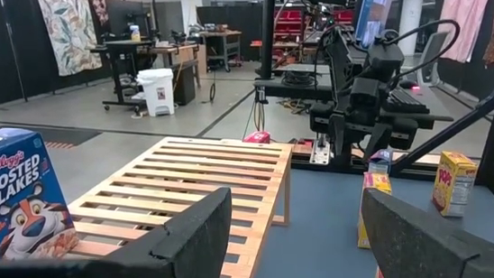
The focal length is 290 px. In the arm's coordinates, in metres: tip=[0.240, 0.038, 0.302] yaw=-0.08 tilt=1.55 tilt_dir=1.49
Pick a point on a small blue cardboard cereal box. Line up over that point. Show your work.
Small blue cardboard cereal box: pixel (27, 226)
Where the gripper would land: below the picture
Gap right in the picture ≈ -0.217 m
Gap up in the picture ≈ 0.107 m
Picture right, in the arm's axes = (cos(yaw), sin(yaw)) = (cos(-0.08), sin(-0.08)) = (0.997, -0.080)
Picture up, in the arm's axes = (-sin(yaw), cos(yaw)) = (0.080, 0.997)
Move = gap right × picture right + gap up × picture up = -0.217 × (0.997, -0.080) + 0.107 × (0.080, 0.997) = (-0.208, 0.124) m
Goal = tip + move = (0.240, 0.038) + (-0.208, 0.124) = (0.032, 0.162) m
Length of the move = √((-0.208)² + 0.124²) = 0.242 m
Lined up before moving (within 0.02 m)? 0.242 ≥ 0.02, so no
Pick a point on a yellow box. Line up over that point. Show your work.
Yellow box: pixel (375, 180)
Where the gripper would land: below the picture
Gap right in the picture ≈ 0.170 m
Gap up in the picture ≈ 0.362 m
Picture right, in the arm's axes = (cos(yaw), sin(yaw)) = (cos(-0.08), sin(-0.08)) = (0.997, -0.080)
Picture up, in the arm's axes = (-sin(yaw), cos(yaw)) = (0.080, 0.997)
Move = gap right × picture right + gap up × picture up = 0.170 × (0.997, -0.080) + 0.362 × (0.080, 0.997) = (0.198, 0.347) m
Goal = tip + move = (0.240, 0.038) + (0.198, 0.347) = (0.438, 0.385) m
Length of the move = √(0.198² + 0.347²) = 0.400 m
Lined up before moving (within 0.02 m)? 0.400 ≥ 0.02, so no
